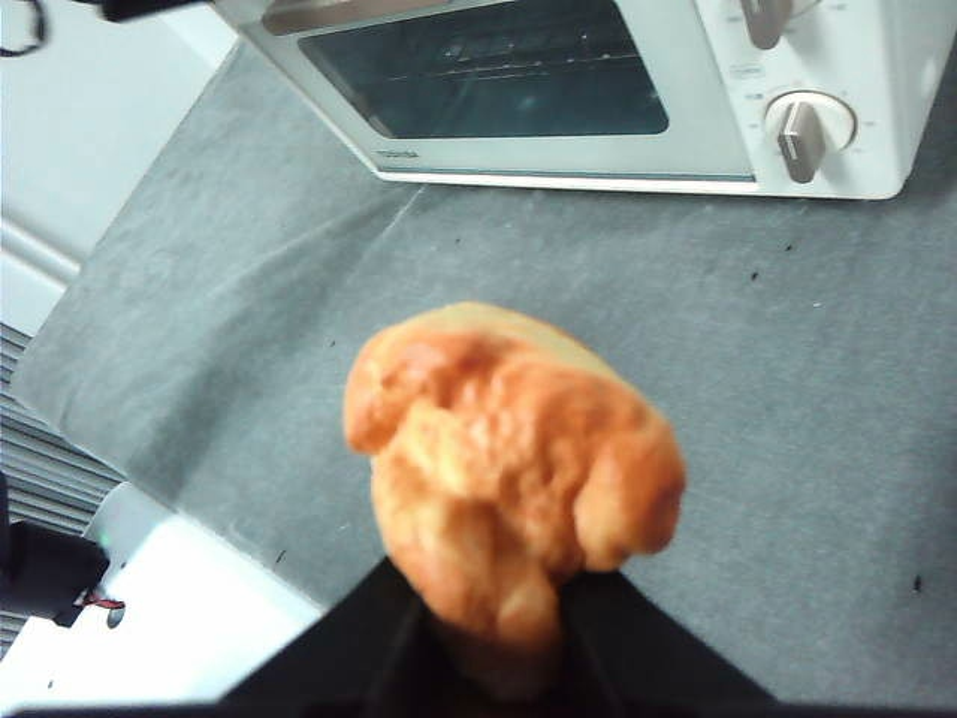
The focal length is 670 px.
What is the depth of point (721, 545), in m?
0.303
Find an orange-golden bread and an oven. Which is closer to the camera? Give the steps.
Orange-golden bread: at (501, 471), depth ≈ 8.3 cm
Oven: at (598, 77), depth ≈ 33.6 cm
Comparison: 8.3 < 33.6
Answer: orange-golden bread
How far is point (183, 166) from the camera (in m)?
0.798
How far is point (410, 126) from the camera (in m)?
0.467
